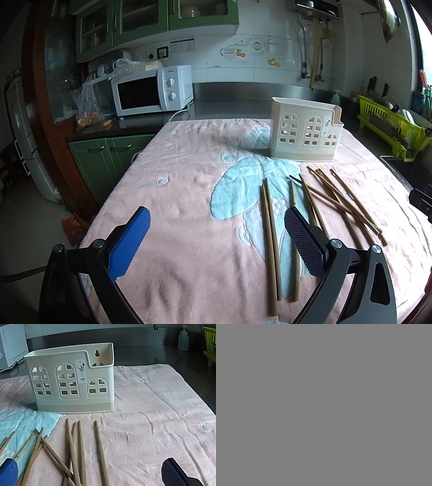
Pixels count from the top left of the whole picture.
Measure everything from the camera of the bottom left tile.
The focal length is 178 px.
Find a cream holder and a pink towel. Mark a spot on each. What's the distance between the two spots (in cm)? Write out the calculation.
Cream holder: at (73, 380), depth: about 36.9 cm
Pink towel: at (160, 416), depth: about 35.8 cm
Difference across the image: about 20.2 cm
Depth difference = 36.9 - 35.8 = 1.1 cm
Distance = sqrt(difference across the image^2 + depth difference^2) = sqrt(20.2^2 + 1.1^2) = 20.2 cm
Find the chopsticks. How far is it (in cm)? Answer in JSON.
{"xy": [77, 473], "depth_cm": 23.9}
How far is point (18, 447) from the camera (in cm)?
32.8
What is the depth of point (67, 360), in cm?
34.5
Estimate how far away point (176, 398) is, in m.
0.412
